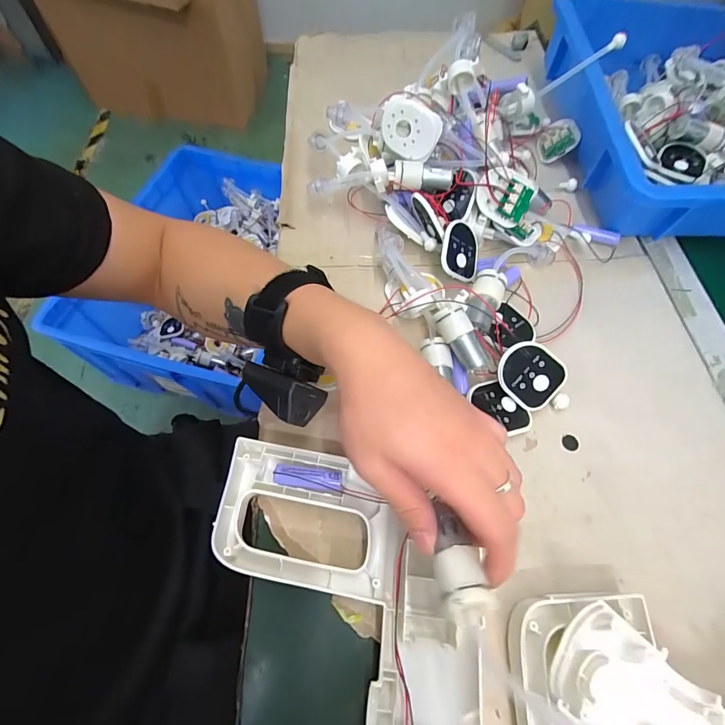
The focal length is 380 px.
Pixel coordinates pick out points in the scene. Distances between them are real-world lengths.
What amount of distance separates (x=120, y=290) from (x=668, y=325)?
0.496 meters

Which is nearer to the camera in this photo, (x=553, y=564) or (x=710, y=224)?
(x=553, y=564)

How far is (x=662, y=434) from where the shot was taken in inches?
12.43

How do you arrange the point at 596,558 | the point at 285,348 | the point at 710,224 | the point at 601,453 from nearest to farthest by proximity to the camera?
the point at 285,348
the point at 596,558
the point at 601,453
the point at 710,224

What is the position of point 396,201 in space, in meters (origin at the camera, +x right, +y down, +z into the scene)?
(0.037, -0.177, 0.412)

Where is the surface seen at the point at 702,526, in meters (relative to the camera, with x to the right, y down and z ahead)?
(0.258, 0.124, 0.287)

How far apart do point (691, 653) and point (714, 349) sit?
0.260m

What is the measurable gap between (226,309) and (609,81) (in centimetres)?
60.3

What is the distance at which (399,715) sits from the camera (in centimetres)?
24.0

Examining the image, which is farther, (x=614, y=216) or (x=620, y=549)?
(x=614, y=216)

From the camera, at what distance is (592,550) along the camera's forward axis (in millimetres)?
284

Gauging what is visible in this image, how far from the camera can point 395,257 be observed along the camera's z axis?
35.8 centimetres

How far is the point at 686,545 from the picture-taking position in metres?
0.283

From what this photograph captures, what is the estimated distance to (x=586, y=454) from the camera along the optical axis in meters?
0.315

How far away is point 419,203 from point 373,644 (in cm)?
36.9

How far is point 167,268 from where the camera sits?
0.291m

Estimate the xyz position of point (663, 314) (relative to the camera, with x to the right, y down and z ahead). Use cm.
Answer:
(30.7, -5.0, 37.7)

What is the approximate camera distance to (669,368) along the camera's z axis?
34.9cm

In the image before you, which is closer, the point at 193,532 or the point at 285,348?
the point at 285,348

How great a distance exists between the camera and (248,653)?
26.0 cm

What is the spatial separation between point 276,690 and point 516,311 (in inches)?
13.69

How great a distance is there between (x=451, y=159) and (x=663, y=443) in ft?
1.078

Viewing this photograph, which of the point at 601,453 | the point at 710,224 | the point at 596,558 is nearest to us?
the point at 596,558
